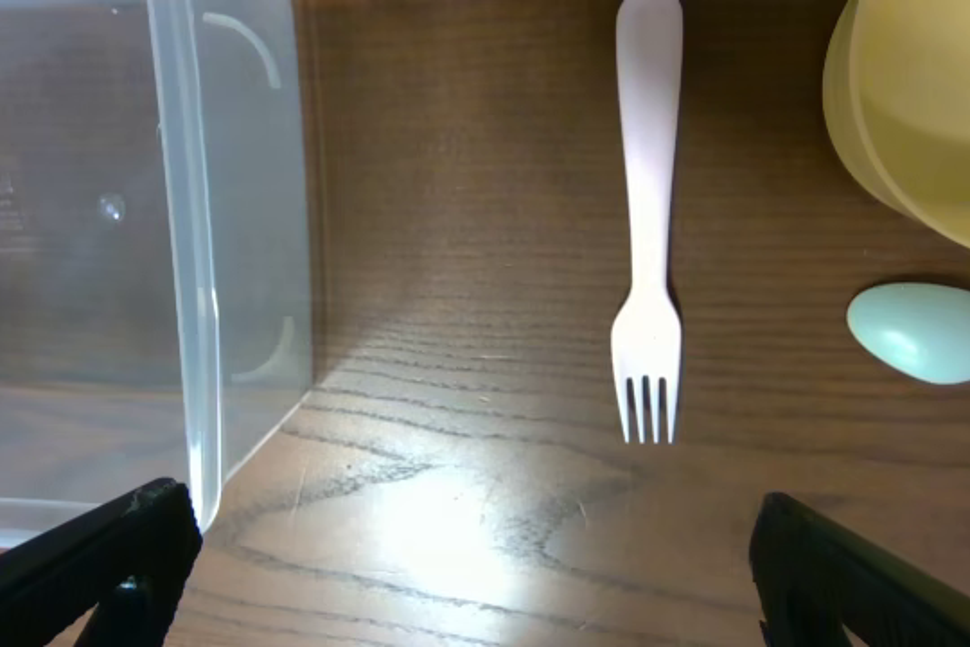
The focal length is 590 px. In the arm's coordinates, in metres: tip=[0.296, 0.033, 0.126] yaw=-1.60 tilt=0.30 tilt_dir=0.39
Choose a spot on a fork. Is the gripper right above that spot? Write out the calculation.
Fork: at (647, 326)
Spot straight below the gripper: (510, 354)
Gap right in the image ≈ 0.052 m
Gap up in the image ≈ 0.014 m
Image right, in the arm's axes = (cos(yaw), sin(yaw)) = (cos(-1.60), sin(-1.60)) = (-0.029, -1.000)
Image up, in the arm's axes = (-sin(yaw), cos(yaw)) = (1.000, -0.029)
Move = gap right * image right + gap up * image up = 0.052 * (-0.029, -1.000) + 0.014 * (1.000, -0.029) = (0.012, -0.052) m
New position = tip + move = (0.296, 0.033) + (0.012, -0.052) = (0.308, -0.019) m
Distance to move = sqrt(0.012^2 + (-0.052)^2) = 0.053 m
Lined up (within 0.02 m)? 0.053 >= 0.02, so no
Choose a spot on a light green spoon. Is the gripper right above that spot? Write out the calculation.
Light green spoon: at (931, 329)
Spot straight below the gripper: (510, 354)
Gap right in the image ≈ 0.147 m
Gap up in the image ≈ 0.015 m
Image right, in the arm's axes = (cos(yaw), sin(yaw)) = (cos(-1.60), sin(-1.60)) = (-0.029, -1.000)
Image up, in the arm's axes = (-sin(yaw), cos(yaw)) = (1.000, -0.029)
Move = gap right * image right + gap up * image up = 0.147 * (-0.029, -1.000) + 0.015 * (1.000, -0.029) = (0.011, -0.147) m
New position = tip + move = (0.296, 0.033) + (0.011, -0.147) = (0.307, -0.114) m
Distance to move = sqrt(0.011^2 + (-0.147)^2) = 0.147 m
Lined up (within 0.02 m)? 0.147 >= 0.02, so no
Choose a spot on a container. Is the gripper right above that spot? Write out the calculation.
Container: at (105, 266)
Spot straight below the gripper: (510, 354)
Gap right in the image ≈ -0.175 m
Gap up in the image ≈ 0.031 m
Image right, in the arm's axes = (cos(yaw), sin(yaw)) = (cos(-1.60), sin(-1.60)) = (-0.029, -1.000)
Image up, in the arm's axes = (-sin(yaw), cos(yaw)) = (1.000, -0.029)
Move = gap right * image right + gap up * image up = -0.175 * (-0.029, -1.000) + 0.031 * (1.000, -0.029) = (0.036, 0.174) m
New position = tip + move = (0.296, 0.033) + (0.036, 0.174) = (0.332, 0.207) m
Distance to move = sqrt(0.036^2 + 0.174^2) = 0.178 m
Lined up (within 0.02 m)? 0.178 >= 0.02, so no
